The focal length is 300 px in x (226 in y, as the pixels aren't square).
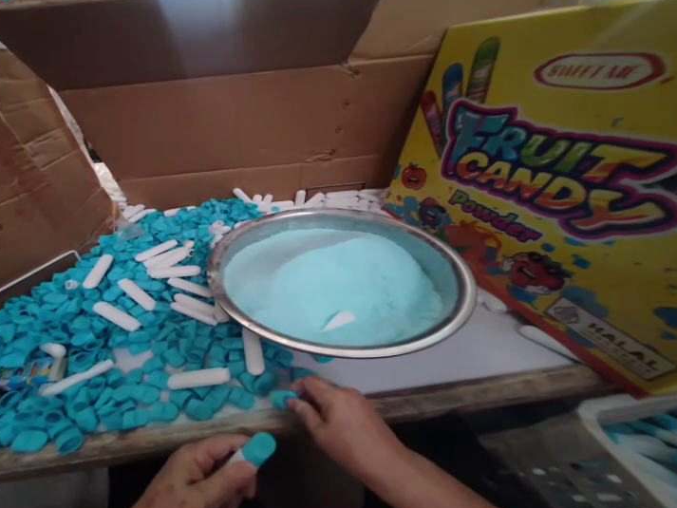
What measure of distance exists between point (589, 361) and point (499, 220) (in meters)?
0.249

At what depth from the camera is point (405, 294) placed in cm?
52.3

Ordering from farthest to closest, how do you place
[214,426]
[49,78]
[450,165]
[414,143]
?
[49,78] → [414,143] → [450,165] → [214,426]

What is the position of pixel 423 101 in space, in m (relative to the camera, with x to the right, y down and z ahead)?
(0.146, -0.362, 0.576)

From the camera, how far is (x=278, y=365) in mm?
430

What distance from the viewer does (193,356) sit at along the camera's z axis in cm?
40.6

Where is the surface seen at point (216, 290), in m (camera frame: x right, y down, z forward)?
(-0.167, 0.070, 0.398)

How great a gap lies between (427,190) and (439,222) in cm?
8.5

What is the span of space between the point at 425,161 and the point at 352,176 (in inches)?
7.75

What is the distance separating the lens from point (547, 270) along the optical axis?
514mm

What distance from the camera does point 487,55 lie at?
0.457m

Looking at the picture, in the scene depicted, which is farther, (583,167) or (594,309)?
(594,309)

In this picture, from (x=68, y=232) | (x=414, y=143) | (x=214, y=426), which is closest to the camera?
(x=214, y=426)

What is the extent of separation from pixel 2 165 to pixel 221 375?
486mm

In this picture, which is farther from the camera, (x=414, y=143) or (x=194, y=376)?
(x=414, y=143)

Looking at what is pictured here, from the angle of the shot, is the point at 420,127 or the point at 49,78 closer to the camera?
the point at 420,127

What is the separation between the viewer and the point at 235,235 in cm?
51.6

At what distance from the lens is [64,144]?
0.392 metres

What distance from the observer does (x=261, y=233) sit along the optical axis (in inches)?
22.52

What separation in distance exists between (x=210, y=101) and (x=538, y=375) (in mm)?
701

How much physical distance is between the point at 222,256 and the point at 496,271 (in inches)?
17.07

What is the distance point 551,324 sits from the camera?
54.3 centimetres

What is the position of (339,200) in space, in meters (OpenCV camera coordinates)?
(0.000, -0.176, 0.775)
